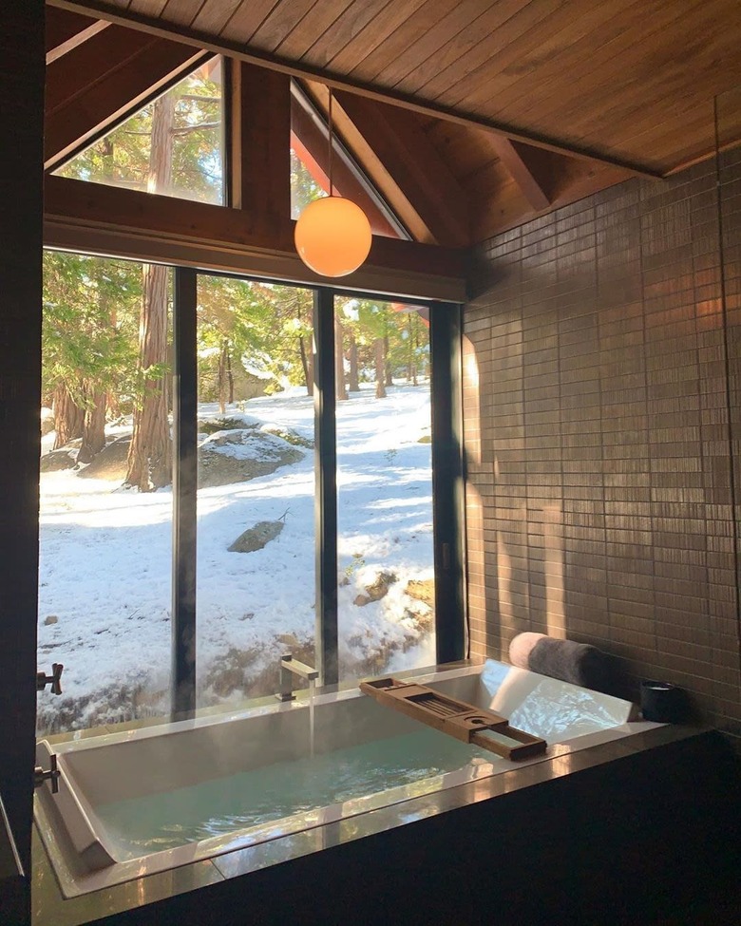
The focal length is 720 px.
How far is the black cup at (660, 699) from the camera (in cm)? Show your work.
Opposite edges: (639, 701), (686, 701)
Actual size ~ 17.7 cm
Size in the image = 686 - 639 = 47 px
Distance = focal length * actual size / size in the image = 720 * 17.7 / 47 = 271.1 cm
